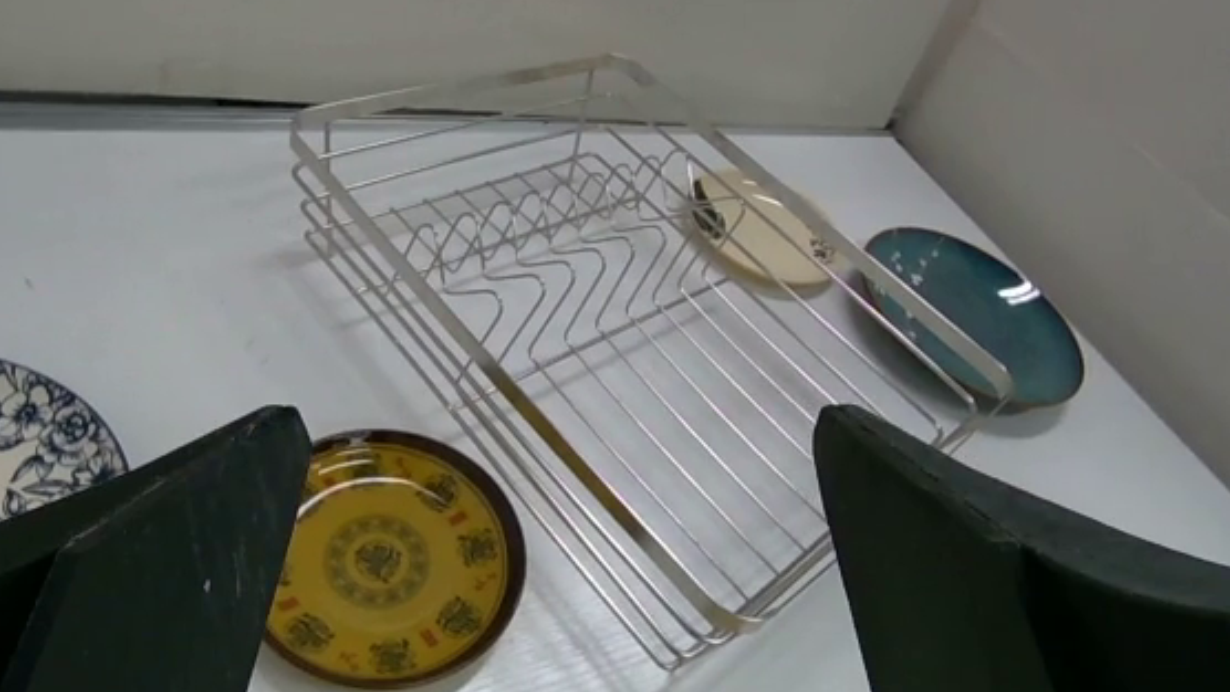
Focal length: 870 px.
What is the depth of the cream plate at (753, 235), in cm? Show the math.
Real size ~ 15.2 cm
Edges: (690, 179), (815, 287)
Apparent size = sqrt((815 - 690)**2 + (287 - 179)**2) = 165 px
Depth = focal length * real size / apparent size = 870 * 15.2 / 165 = 80.1 cm
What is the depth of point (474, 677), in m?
0.434
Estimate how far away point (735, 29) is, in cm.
85.9
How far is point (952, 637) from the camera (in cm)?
9.7
